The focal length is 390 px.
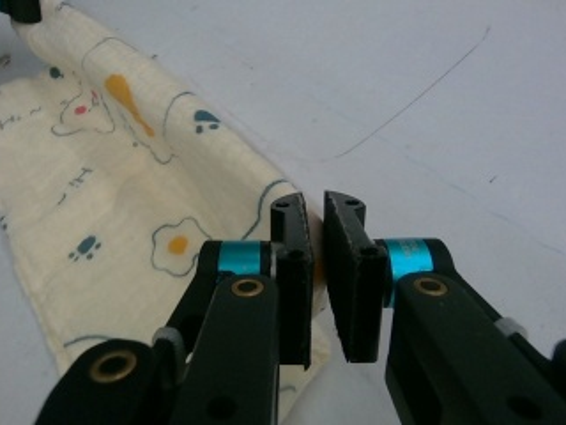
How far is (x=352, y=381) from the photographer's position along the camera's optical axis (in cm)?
13.1

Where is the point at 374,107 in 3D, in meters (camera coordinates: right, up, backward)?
(0.046, 0.053, -0.196)

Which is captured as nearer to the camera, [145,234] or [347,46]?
[145,234]

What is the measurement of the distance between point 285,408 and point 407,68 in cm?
17.5

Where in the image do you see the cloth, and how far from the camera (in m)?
[103, 177], 0.204 m

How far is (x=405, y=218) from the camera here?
160 millimetres

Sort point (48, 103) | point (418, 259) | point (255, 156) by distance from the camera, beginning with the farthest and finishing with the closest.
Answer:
point (48, 103) → point (255, 156) → point (418, 259)

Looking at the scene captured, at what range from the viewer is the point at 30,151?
0.229 m

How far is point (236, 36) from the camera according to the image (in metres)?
0.257

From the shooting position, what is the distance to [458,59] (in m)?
0.202

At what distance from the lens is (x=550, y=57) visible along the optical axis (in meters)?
0.189

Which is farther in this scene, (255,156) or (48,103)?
(48,103)

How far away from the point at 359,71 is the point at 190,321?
18.2 centimetres

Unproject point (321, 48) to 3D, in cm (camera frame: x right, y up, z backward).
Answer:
(2.3, 9.8, -23.0)

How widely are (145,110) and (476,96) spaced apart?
0.528ft

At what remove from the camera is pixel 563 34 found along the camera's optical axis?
195 millimetres

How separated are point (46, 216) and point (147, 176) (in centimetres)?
5.8

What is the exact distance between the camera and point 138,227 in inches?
7.08
